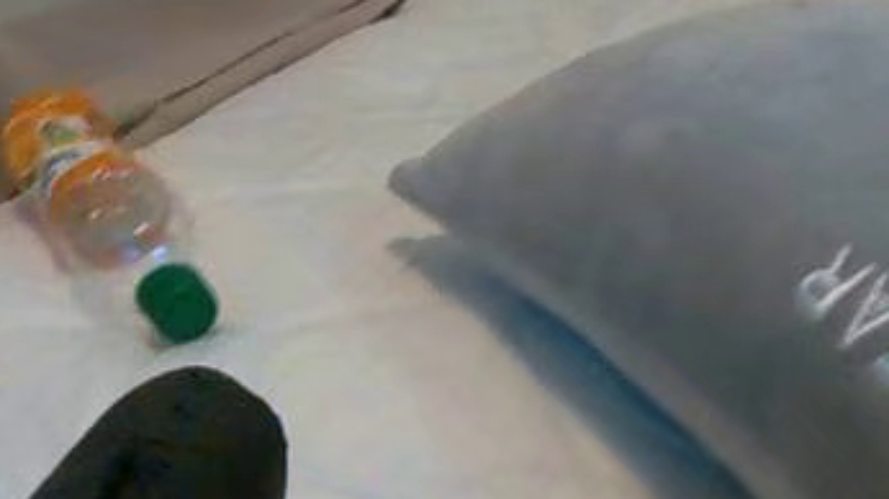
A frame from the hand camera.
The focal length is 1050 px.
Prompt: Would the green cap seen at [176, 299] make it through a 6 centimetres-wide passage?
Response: yes

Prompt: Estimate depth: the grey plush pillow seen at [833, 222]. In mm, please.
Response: approximately 309 millimetres

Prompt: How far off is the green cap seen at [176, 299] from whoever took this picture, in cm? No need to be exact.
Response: approximately 43 centimetres

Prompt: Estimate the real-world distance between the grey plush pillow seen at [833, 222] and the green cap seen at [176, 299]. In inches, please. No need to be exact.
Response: approximately 10 inches

